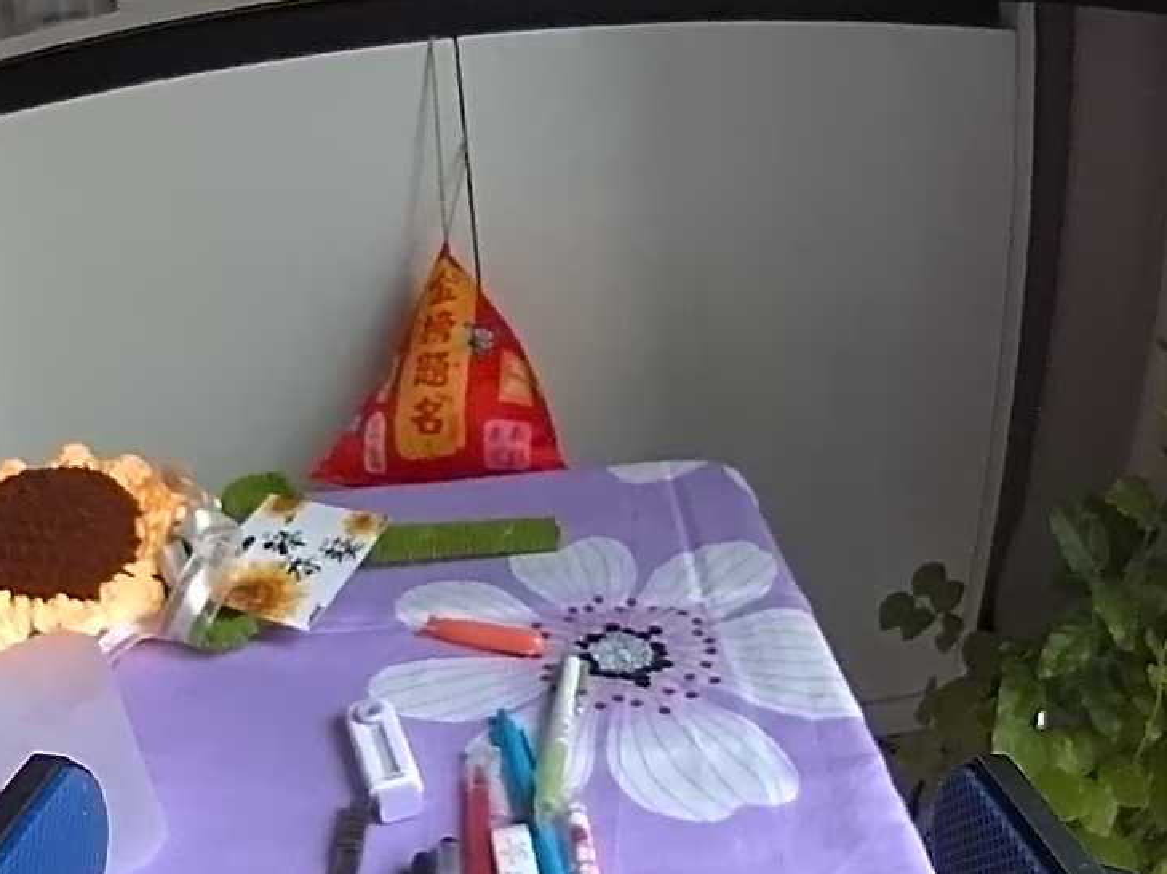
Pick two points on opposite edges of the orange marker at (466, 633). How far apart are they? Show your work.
Actual size: about 7.2 cm
Edges: (420, 627), (544, 644)
Size in the image = sqrt((544 - 420)^2 + (644 - 627)^2) = 125 px
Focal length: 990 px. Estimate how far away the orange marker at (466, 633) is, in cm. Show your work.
Distance from the camera = focal length * actual size / size in the image = 990 * 7.2 / 125 = 57.0 cm
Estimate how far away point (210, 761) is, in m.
0.463
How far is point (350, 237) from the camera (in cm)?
83.0
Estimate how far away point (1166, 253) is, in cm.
71.6
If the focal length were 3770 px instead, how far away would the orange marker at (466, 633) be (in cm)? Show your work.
Distance from the camera = focal length * actual size / size in the image = 3770 * 7.2 / 125 = 217.2 cm
